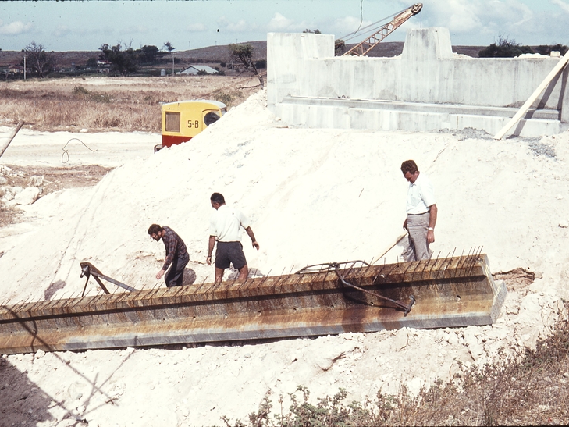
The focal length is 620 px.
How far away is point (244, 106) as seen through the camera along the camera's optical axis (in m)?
12.5

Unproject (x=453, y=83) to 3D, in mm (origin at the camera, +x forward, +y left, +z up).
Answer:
(9568, -2620, 2025)

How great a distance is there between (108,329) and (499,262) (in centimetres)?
480

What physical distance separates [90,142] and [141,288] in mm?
17306

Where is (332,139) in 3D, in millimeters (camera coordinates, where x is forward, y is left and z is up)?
(10104, -793, 1215)

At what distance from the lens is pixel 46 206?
15.4 metres

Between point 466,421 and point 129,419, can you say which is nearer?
point 466,421

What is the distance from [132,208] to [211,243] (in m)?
3.66

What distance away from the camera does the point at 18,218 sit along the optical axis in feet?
48.5

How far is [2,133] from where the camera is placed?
85.2 feet

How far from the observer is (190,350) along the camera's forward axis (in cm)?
738

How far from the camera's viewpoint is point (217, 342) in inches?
290

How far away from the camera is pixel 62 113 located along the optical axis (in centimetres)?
2907

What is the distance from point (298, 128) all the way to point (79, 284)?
15.3ft

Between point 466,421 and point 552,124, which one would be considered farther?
point 552,124

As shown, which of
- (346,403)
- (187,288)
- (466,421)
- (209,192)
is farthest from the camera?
(209,192)

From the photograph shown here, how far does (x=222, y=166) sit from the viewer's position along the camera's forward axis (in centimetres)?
1085

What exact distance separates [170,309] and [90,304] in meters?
1.10

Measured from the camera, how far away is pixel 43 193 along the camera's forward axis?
55.3 feet

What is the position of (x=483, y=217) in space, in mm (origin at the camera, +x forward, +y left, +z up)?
(7409, -2396, -47)

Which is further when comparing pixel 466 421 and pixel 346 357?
pixel 346 357

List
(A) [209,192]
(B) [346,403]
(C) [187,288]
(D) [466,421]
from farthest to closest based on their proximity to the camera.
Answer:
(A) [209,192] → (C) [187,288] → (B) [346,403] → (D) [466,421]

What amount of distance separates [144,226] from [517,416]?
713 centimetres
